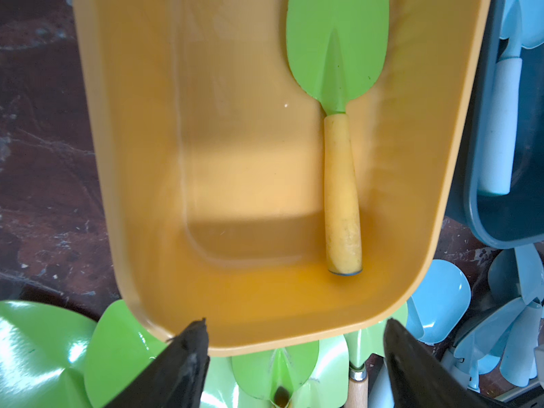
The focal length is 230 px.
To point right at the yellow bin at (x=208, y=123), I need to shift 5.4 cm left and 6.5 cm up.
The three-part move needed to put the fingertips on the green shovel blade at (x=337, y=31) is 2.8 cm right, 11.3 cm up and 11.4 cm forward.
